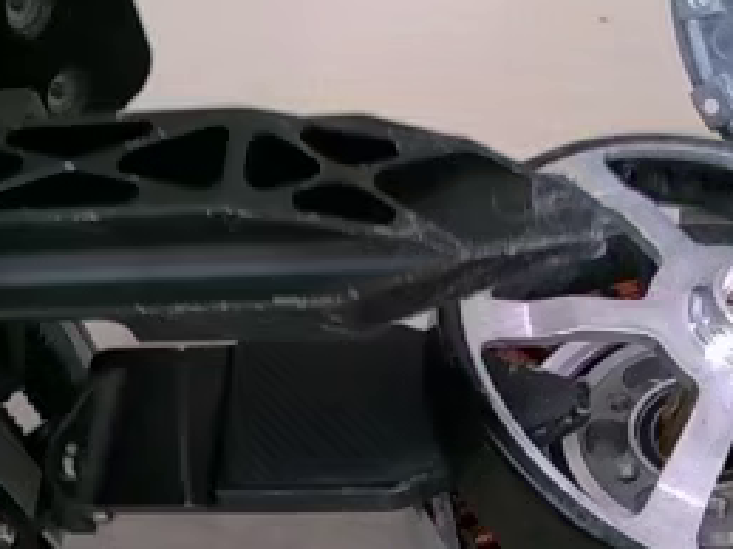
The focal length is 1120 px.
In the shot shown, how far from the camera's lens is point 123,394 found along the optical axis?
156 millimetres

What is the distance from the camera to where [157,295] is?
0.117m

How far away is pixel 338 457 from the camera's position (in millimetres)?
146

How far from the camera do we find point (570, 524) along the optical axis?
0.412 feet

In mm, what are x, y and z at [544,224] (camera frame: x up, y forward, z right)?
(5, 126, 20)

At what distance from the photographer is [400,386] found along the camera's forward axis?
0.153 m

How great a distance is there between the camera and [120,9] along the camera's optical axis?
17.7cm

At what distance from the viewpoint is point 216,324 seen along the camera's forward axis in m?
0.122

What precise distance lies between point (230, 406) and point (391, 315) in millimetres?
44

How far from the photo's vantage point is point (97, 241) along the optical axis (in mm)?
117

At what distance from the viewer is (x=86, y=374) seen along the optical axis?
15.8 cm

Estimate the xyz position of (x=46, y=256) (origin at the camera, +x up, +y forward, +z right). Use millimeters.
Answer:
(2, 118, -33)

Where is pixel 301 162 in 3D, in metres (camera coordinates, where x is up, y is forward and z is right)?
(0.012, 0.122, -0.007)
